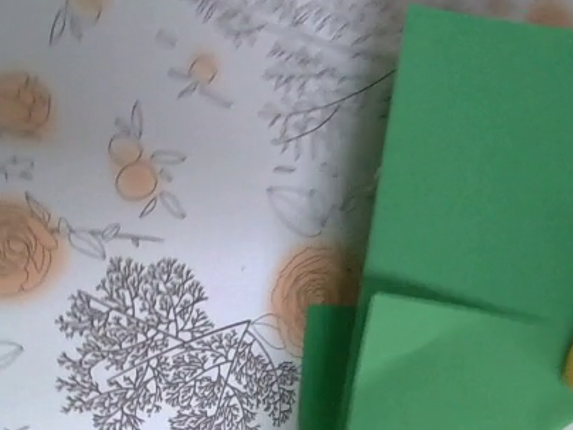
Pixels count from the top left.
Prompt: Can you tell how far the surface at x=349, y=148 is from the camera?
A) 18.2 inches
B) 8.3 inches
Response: B)

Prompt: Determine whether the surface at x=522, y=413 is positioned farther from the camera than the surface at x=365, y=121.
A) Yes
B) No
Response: B)

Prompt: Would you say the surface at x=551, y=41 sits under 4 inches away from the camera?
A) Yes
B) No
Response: B)

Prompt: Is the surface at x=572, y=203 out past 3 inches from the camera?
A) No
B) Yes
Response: B)

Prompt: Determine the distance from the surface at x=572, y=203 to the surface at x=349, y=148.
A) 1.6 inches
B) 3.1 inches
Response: B)

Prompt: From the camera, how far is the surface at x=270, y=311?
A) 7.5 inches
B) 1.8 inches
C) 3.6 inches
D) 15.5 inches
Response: A)

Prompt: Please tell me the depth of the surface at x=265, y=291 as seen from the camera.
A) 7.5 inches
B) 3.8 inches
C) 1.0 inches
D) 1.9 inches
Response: A)

